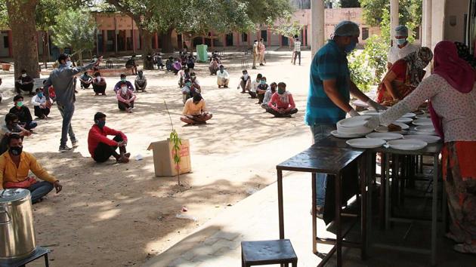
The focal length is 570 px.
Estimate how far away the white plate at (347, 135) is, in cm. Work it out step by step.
Edges: (330, 132), (361, 137)
Actual size: about 25.1 cm
Size in pixels = sqrt((361 - 330)^2 + (137 - 132)^2) = 31 px
Depth = focal length * actual size / size in pixels = 570 * 25.1 / 31 = 461.5 cm
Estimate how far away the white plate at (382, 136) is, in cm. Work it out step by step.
Edges: (365, 136), (403, 136)
Actual size: about 29.5 cm
Size in pixels = 403 - 365 = 38 px
Depth = focal length * actual size / size in pixels = 570 * 29.5 / 38 = 442.5 cm
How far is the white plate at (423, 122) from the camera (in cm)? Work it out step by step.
Edges: (412, 122), (432, 121)
Actual size: about 17.8 cm
Size in pixels = sqrt((432 - 412)^2 + (122 - 121)^2) = 20 px
Depth = focal length * actual size / size in pixels = 570 * 17.8 / 20 = 507.3 cm
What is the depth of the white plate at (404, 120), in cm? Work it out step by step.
Edges: (396, 119), (411, 122)
Actual size: about 13.8 cm
Size in pixels = sqrt((411 - 396)^2 + (122 - 119)^2) = 15 px
Depth = focal length * actual size / size in pixels = 570 * 13.8 / 15 = 524.4 cm
